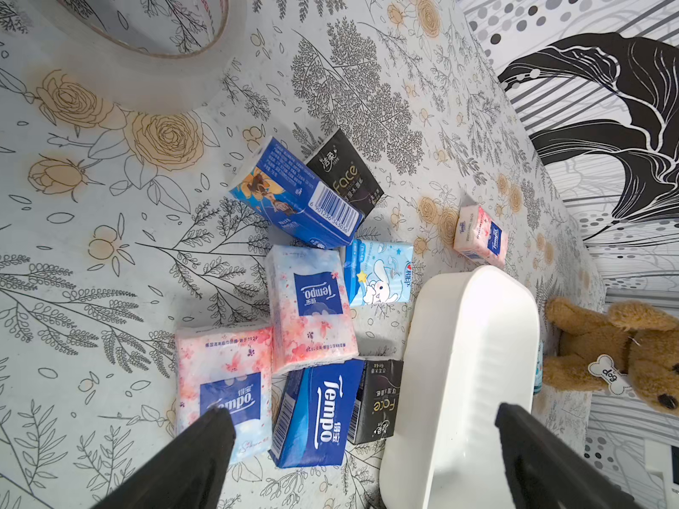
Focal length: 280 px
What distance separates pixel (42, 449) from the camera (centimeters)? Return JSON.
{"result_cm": 15.1}
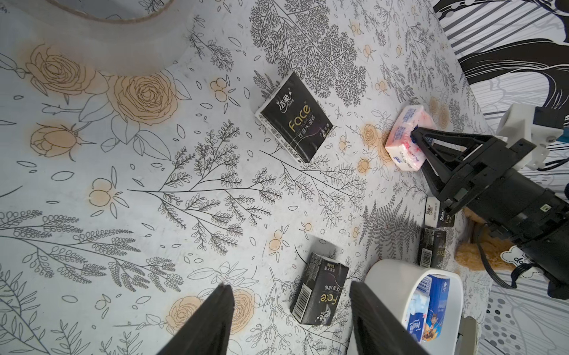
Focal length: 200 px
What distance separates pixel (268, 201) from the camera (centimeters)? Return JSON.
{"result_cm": 19.4}
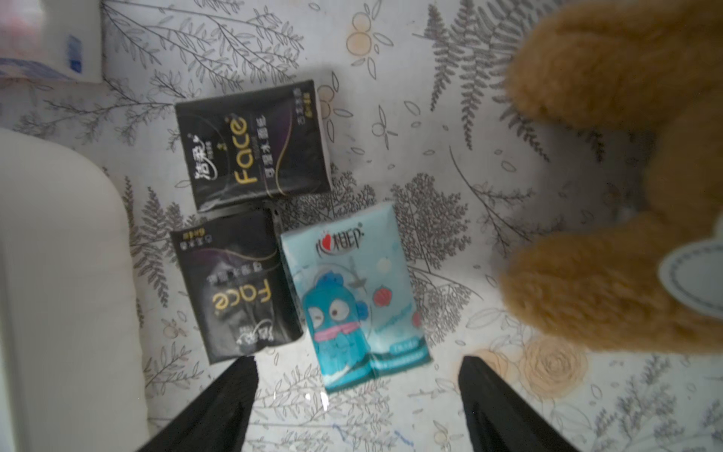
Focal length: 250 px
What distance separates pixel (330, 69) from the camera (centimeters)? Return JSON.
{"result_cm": 13.2}
